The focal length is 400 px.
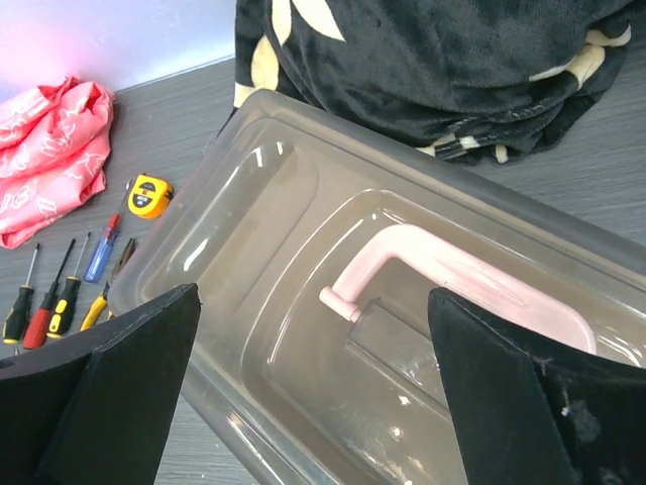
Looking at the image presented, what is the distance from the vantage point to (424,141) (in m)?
0.395

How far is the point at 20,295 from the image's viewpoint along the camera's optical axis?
58.9 centimetres

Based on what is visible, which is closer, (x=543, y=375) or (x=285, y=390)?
(x=543, y=375)

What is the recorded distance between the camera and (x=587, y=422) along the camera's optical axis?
6.1 centimetres

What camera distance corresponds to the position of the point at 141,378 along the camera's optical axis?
0.103 meters

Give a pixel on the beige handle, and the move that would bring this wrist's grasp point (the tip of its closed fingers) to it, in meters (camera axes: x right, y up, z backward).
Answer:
(453, 267), offset (0.066, 0.008, -0.036)

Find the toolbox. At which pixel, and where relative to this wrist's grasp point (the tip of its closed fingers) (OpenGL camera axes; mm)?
(292, 212), offset (-13, 38, -83)

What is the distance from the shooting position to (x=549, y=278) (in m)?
0.171

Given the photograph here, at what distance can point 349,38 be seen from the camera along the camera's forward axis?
0.342 meters

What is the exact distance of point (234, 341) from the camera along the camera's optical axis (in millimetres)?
218

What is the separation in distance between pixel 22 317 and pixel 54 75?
417mm

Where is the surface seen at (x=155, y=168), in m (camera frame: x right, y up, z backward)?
(-0.244, 0.119, -0.596)

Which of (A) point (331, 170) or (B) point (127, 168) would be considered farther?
(B) point (127, 168)

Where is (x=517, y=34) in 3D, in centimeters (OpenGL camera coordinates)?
(14.6, 15.5, -28.7)

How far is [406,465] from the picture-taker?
17.0cm

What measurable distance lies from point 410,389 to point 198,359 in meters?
0.118

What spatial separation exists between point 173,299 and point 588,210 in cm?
39.1

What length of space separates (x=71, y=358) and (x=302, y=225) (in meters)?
0.157

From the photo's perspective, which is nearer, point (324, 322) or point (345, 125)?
point (324, 322)
